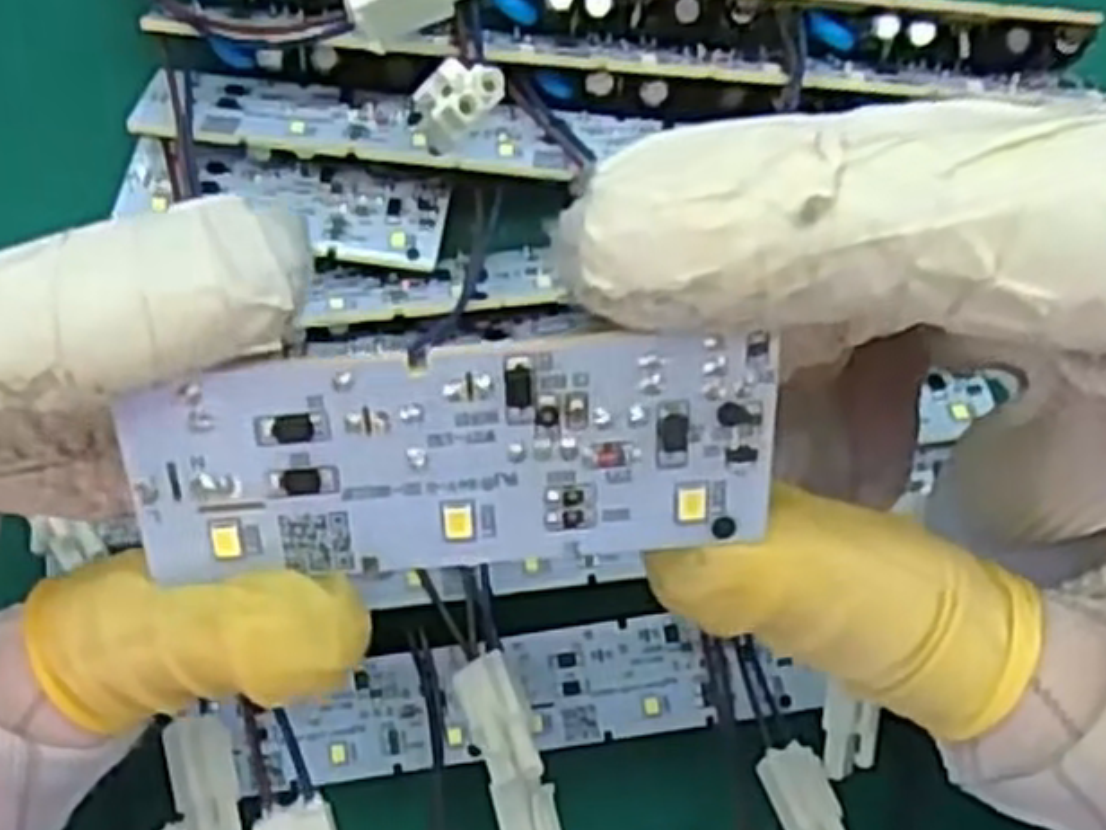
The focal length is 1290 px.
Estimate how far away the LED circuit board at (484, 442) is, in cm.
12.8
